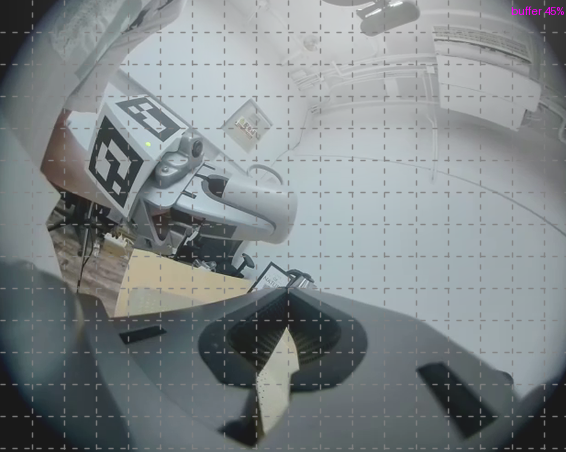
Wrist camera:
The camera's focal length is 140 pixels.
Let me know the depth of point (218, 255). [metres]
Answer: Looks like 1.23 m.
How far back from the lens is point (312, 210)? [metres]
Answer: Close to 1.25 m.
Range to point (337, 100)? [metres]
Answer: I'd say 1.46 m.
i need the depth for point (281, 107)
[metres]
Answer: Maybe 1.54 m.
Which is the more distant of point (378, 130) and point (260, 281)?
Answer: Point (378, 130), I'd say.
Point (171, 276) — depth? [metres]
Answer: Looks like 0.40 m.
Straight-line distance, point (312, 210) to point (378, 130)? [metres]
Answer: approx 1.13 m
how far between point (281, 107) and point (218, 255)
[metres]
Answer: They're about 2.00 m apart.
